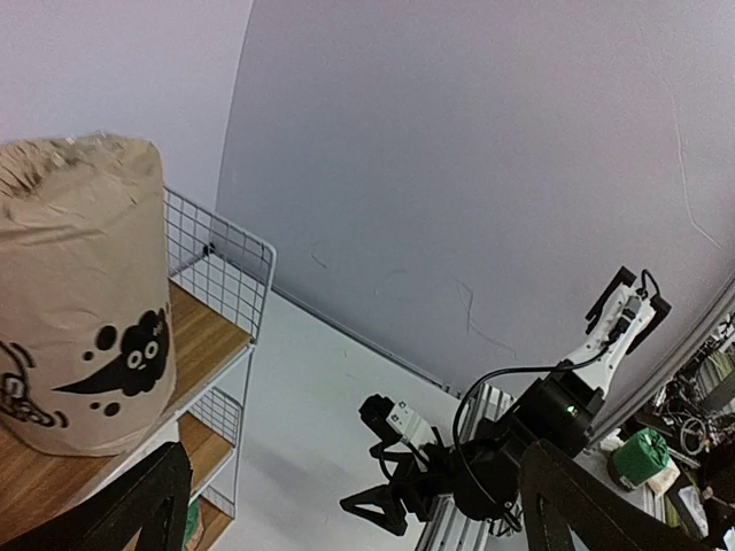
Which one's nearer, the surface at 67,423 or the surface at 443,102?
The surface at 67,423
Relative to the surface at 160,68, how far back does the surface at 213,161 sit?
27.8cm
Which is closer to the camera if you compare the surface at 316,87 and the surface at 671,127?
The surface at 671,127
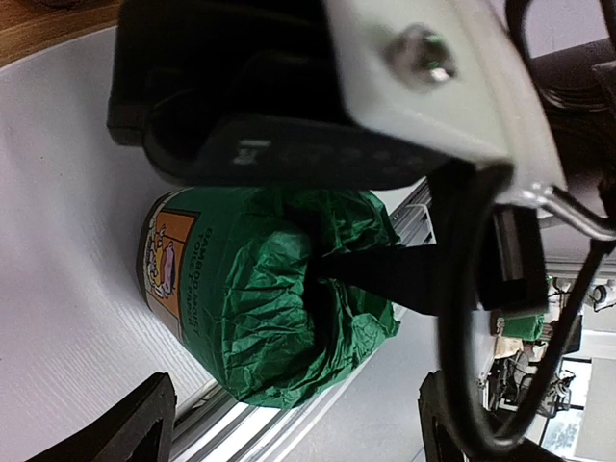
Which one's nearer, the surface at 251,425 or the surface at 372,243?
The surface at 372,243
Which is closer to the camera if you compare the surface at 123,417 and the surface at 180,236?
The surface at 123,417
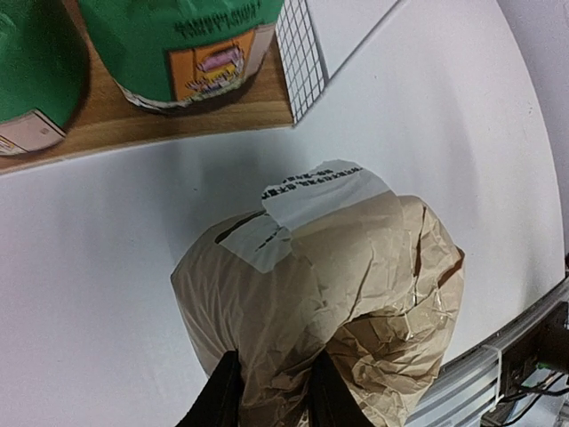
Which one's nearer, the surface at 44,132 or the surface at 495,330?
The surface at 44,132
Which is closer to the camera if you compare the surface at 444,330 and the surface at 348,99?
The surface at 444,330
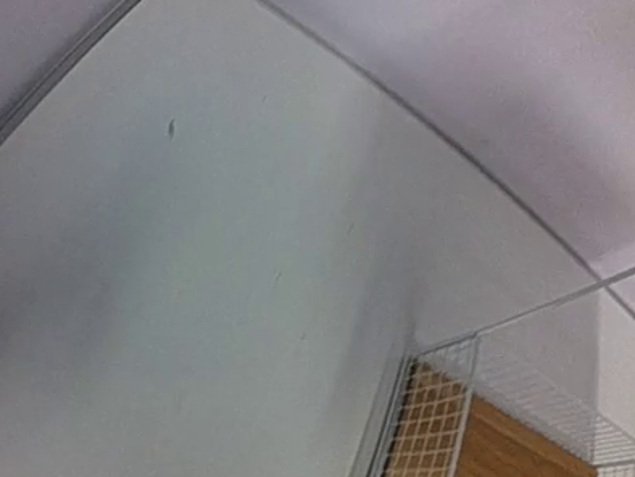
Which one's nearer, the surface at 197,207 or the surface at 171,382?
The surface at 171,382
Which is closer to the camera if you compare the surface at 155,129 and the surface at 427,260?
The surface at 155,129
